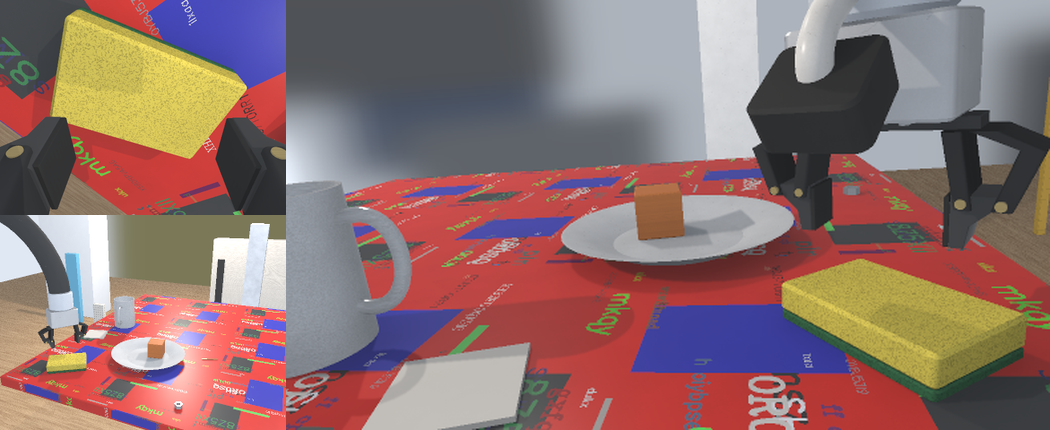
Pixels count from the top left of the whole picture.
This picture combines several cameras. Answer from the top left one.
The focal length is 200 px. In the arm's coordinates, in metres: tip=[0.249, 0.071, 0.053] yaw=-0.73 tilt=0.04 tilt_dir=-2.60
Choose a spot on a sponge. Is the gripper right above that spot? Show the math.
Sponge: pixel (139, 86)
Where the gripper would land: (146, 90)
Gap right in the picture ≈ -0.004 m
Gap up in the picture ≈ 0.003 m
Picture right, in the arm's axes = (cos(yaw), sin(yaw)) = (cos(-0.73), sin(-0.73)) = (0.745, -0.667)
Picture up, in the arm's axes = (-sin(yaw), cos(yaw)) = (0.667, 0.745)
Move = gap right × picture right + gap up × picture up = -0.004 × (0.745, -0.667) + 0.003 × (0.667, 0.745) = (-0.001, 0.005) m
Target = tip + move = (0.249, 0.071) + (-0.001, 0.005) = (0.248, 0.076) m
Distance to move = √((-0.001)² + 0.005²) = 0.005 m
Lined up (within 0.02 m)? 0.005 < 0.02, so yes
